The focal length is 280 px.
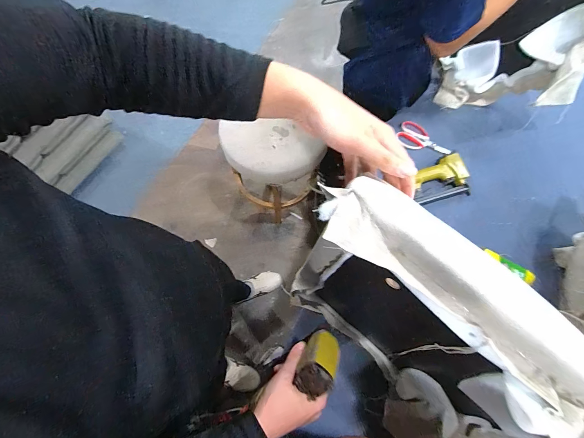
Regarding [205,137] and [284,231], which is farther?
[205,137]

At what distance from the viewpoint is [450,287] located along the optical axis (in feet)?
0.989

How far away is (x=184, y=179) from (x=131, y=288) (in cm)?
141.3

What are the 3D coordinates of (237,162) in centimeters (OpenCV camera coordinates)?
(-20.9, -21.9, 107.1)

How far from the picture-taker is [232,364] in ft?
4.110

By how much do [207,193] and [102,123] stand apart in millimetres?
661

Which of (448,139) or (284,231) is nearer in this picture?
(448,139)

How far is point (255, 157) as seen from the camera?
1.075 m

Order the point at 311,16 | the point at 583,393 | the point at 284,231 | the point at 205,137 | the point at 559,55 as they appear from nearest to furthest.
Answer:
the point at 583,393, the point at 559,55, the point at 284,231, the point at 205,137, the point at 311,16

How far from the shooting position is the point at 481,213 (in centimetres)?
82.4

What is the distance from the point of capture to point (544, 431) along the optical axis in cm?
27.7

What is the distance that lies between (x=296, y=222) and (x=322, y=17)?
1.557 m

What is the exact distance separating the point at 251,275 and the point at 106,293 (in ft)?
3.883

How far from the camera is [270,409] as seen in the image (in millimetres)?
371

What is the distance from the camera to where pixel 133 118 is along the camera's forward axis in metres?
1.668

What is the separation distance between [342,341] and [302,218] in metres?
0.958

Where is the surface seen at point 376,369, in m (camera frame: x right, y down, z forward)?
(0.190, 0.337, 0.622)

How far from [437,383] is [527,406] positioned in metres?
0.235

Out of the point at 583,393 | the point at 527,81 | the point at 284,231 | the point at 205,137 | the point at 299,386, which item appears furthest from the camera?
the point at 205,137

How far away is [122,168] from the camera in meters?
1.614

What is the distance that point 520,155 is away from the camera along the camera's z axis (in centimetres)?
88.8

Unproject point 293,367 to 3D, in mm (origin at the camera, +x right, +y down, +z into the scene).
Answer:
(2, 216, 403)
